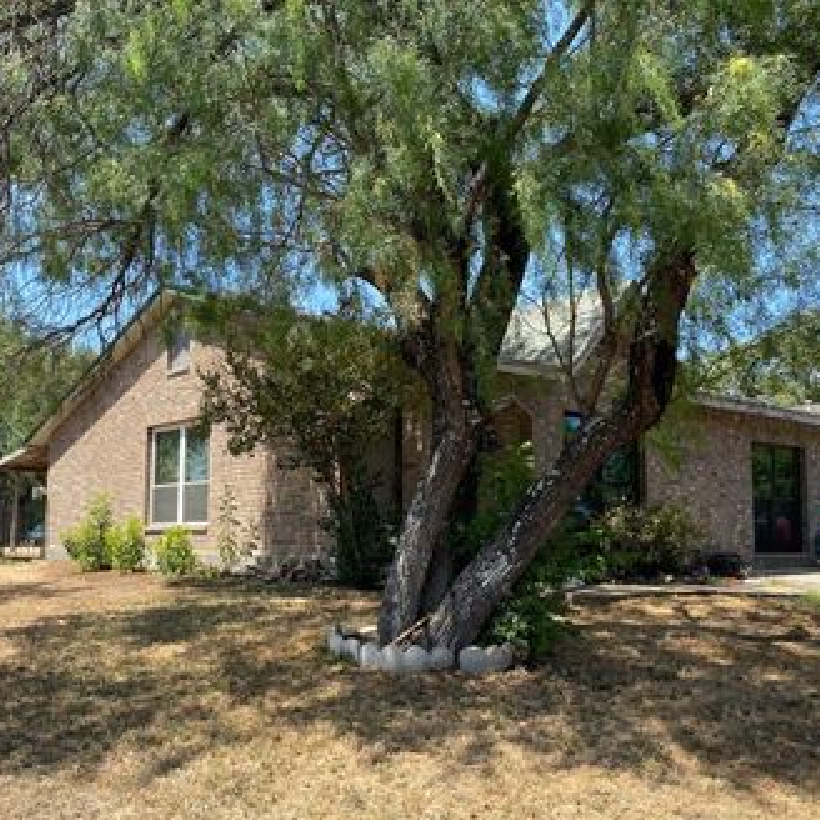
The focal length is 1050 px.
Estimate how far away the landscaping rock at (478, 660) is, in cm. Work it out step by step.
Endpoints: (458, 660), (493, 660)
Actual span ≈ 26.3 cm
Span in pixels = 493 - 458 = 35 px
Distance = focal length · actual span / span in pixels = 1050 · 26.3 / 35 = 789.0 cm
